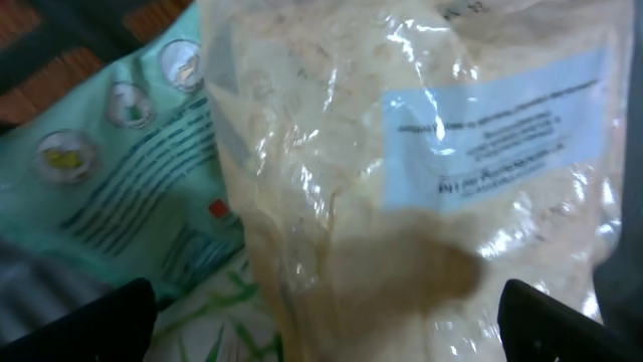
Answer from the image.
(1) Distance and direction, both horizontal and vertical, from the gripper's aim to the green packet at pixel (115, 204)?
Solution: Left: 0.055 meters, then up: 0.028 meters.
